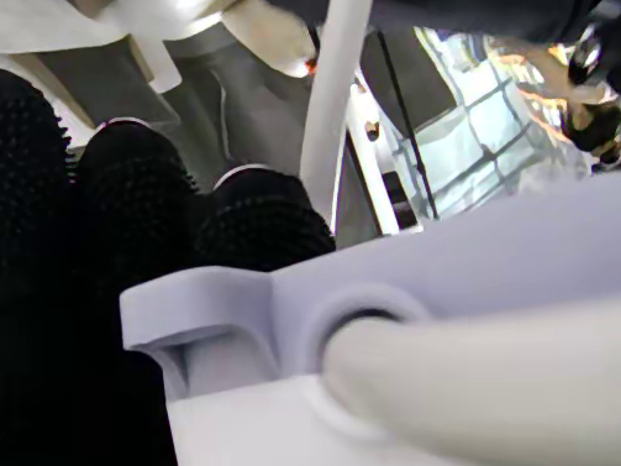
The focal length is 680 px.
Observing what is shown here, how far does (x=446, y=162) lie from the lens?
2.493 meters

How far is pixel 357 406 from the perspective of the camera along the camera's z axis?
0.200 feet

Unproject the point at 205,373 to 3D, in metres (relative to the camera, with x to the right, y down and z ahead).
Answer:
(-0.011, 0.014, 0.067)

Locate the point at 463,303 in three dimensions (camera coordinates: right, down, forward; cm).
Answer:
(1.2, 0.6, 6.0)

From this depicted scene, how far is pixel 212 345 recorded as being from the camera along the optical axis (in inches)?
2.58

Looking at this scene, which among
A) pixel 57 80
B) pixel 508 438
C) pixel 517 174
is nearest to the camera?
pixel 508 438

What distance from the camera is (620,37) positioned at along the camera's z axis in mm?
199

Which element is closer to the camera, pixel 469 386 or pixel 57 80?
pixel 469 386

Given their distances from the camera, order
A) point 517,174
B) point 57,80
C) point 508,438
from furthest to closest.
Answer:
point 517,174 > point 57,80 > point 508,438

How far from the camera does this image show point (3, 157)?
0.265ft

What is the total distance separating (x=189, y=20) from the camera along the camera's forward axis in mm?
1246

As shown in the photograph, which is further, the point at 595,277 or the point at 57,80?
the point at 57,80

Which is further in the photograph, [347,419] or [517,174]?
[517,174]

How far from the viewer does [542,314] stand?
0.058m

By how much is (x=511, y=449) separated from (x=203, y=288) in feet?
0.095

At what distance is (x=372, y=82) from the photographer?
2275 mm

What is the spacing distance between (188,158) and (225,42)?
1.101 ft

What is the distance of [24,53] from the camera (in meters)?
0.846

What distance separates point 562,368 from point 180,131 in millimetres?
1099

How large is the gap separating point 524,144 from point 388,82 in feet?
3.265

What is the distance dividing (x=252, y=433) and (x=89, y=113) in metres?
0.930

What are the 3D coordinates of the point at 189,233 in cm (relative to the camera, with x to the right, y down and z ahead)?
(-1.6, 0.0, 8.7)
